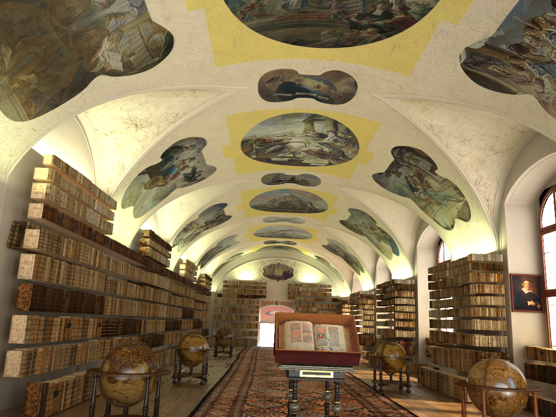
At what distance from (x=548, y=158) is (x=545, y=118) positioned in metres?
2.55

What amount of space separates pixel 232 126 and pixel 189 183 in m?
4.01

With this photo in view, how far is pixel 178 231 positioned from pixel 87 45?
13.4 metres

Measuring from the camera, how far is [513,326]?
12.5m

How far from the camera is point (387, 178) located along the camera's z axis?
16474 millimetres

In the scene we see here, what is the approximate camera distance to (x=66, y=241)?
993 cm

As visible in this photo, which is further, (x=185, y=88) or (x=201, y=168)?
(x=201, y=168)

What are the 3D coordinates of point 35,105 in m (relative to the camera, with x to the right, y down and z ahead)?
(-4.22, -1.96, 8.38)

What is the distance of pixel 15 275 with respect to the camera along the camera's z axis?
30.3 ft

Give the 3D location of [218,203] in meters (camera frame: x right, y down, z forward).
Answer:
(-2.61, -0.65, 21.14)

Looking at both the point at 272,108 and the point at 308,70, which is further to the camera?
the point at 272,108

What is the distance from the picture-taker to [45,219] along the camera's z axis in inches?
354

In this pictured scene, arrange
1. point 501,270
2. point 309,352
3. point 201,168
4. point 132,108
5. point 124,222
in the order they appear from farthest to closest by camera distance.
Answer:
point 201,168, point 124,222, point 501,270, point 132,108, point 309,352

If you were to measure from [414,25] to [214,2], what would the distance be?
368 cm

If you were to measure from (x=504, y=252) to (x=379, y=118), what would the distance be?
196 inches

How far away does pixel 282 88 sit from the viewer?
11902mm

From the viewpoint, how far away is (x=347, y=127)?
13.9 m

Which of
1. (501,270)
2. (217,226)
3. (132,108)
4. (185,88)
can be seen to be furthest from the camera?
(217,226)

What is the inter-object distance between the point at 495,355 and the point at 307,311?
99.8 feet

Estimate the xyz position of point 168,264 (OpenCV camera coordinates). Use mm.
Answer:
(-4596, 1933, 20222)

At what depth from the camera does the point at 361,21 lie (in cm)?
915

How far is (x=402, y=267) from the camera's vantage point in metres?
22.3

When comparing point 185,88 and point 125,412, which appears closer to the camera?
point 125,412
